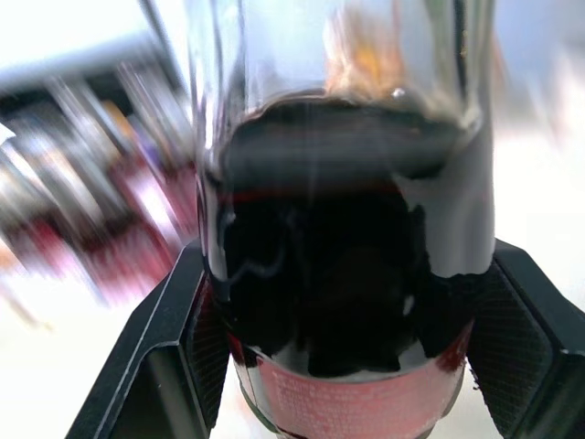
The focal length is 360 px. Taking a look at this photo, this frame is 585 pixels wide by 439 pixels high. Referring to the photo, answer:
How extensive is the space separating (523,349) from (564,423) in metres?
0.01

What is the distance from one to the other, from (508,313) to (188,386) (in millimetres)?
58

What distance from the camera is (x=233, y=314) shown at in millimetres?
62

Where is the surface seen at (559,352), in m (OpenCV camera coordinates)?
(0.043, 0.021, 0.056)

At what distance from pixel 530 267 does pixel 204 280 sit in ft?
0.20

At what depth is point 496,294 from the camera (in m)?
0.07

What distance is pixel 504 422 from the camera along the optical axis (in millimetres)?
63

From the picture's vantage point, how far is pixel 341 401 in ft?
0.20

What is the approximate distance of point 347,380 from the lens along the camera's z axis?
58 millimetres

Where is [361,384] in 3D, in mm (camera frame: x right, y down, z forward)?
(12, 27, 58)

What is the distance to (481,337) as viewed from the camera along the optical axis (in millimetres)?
69

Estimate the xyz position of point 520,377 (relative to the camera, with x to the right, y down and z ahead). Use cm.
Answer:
(4.0, 2.7, 6.1)

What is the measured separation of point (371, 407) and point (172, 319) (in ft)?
0.12

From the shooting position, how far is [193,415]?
64 mm

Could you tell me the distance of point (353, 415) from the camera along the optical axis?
62 millimetres

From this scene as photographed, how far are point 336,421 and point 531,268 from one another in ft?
0.15

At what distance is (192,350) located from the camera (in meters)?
0.06
